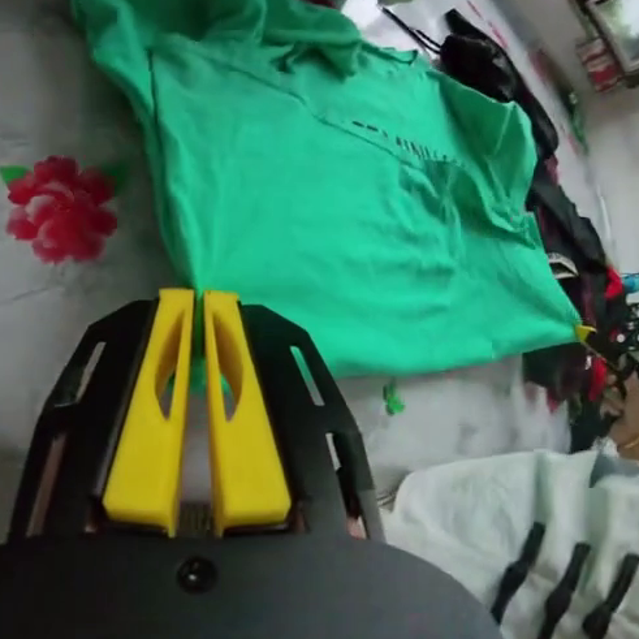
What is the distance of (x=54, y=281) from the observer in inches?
7.83

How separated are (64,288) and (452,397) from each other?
45.8 centimetres

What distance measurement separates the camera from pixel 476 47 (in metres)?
0.571

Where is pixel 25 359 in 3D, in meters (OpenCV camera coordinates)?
(-0.187, 0.031, 0.183)

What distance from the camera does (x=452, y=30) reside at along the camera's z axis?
724 mm

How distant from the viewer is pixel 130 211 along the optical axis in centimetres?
23.9

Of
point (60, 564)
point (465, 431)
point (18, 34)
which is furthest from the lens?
point (465, 431)

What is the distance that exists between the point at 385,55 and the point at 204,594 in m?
0.611

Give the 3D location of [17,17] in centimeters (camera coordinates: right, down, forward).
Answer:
(-24.4, -27.4, 17.2)

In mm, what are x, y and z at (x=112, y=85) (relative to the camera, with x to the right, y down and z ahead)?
(-162, -201, 232)

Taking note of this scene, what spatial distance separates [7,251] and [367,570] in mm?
262

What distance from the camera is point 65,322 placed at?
0.665ft

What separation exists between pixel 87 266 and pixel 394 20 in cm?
69.4

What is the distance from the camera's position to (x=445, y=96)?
549 mm

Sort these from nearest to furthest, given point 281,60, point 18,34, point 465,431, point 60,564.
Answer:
point 60,564 < point 18,34 < point 281,60 < point 465,431

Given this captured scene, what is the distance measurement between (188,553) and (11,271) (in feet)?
0.768

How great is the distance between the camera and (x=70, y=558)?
4.1cm

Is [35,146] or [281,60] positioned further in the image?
[281,60]

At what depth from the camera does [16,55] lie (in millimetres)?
176

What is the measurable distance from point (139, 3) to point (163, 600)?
1.399 ft

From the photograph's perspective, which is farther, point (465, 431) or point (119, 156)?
point (465, 431)

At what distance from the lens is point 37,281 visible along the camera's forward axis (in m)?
0.191

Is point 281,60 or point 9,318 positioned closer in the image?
point 9,318
